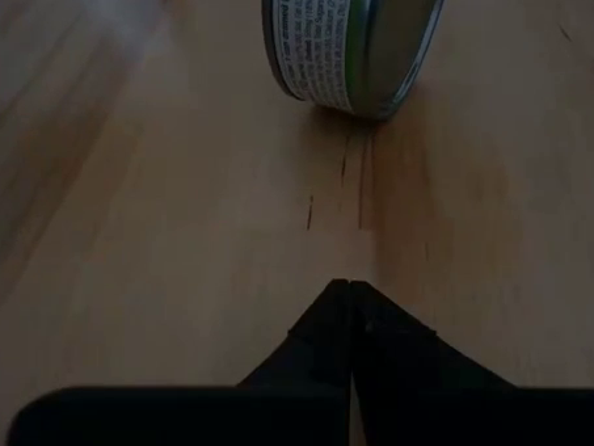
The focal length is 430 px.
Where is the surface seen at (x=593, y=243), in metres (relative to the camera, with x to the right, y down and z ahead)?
(0.088, 0.006, 0.121)

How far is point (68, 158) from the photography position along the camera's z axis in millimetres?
169

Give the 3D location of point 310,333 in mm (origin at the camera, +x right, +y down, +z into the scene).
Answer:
(2, 19, 74)

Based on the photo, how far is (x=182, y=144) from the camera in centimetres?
16.6

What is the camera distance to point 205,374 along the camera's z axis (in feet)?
0.366

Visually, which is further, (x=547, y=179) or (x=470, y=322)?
(x=547, y=179)

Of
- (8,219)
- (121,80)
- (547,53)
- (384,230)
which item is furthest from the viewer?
(121,80)

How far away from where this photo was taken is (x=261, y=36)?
0.683ft

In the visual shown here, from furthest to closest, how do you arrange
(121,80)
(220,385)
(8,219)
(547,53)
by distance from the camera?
(121,80) → (547,53) → (8,219) → (220,385)

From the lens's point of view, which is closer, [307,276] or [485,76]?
[307,276]

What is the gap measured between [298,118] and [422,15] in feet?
0.191

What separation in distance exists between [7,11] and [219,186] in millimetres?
204

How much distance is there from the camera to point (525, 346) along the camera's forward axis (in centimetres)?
10.6

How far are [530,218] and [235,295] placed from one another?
0.094 meters

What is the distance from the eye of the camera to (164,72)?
19.8cm

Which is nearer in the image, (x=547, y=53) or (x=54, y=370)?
(x=54, y=370)

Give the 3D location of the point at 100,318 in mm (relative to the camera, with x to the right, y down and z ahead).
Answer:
(-57, 28, 125)

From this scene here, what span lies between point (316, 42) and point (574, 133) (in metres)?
0.101

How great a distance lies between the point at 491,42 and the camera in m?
0.186

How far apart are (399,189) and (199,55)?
4.79 inches

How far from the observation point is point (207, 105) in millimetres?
180

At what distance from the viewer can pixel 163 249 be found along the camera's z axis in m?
0.137
